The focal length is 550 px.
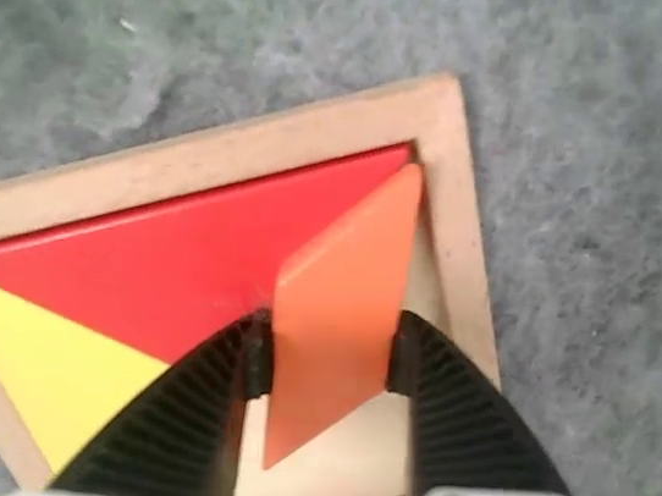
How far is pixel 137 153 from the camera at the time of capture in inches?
4.28

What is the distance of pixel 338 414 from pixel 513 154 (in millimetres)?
69

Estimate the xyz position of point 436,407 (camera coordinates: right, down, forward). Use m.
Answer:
(0.018, 0.027, 0.094)

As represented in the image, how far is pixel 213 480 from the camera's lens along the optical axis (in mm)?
81

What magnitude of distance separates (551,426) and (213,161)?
0.376ft

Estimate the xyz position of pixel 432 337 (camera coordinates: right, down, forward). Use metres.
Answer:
(0.021, 0.018, 0.113)

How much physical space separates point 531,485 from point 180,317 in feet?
0.249

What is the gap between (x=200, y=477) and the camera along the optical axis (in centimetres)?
8.1

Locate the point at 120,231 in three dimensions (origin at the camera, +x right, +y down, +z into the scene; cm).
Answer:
(-4.2, -0.3, 11.1)

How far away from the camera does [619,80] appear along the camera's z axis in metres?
0.116

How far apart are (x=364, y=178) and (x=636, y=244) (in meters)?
0.071

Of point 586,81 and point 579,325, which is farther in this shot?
point 579,325

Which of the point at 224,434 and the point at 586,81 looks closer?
the point at 224,434

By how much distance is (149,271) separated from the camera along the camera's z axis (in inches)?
4.52

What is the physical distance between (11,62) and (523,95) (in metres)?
0.102

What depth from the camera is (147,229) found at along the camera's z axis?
111 millimetres

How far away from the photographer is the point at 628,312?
0.457 feet

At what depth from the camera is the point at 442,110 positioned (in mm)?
106

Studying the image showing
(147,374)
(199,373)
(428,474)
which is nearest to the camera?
(428,474)

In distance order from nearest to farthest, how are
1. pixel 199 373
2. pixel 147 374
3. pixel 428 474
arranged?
pixel 428 474
pixel 199 373
pixel 147 374

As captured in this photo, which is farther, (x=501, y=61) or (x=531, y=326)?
(x=531, y=326)

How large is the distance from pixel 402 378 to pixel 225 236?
0.046 meters

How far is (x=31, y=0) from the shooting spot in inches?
3.97
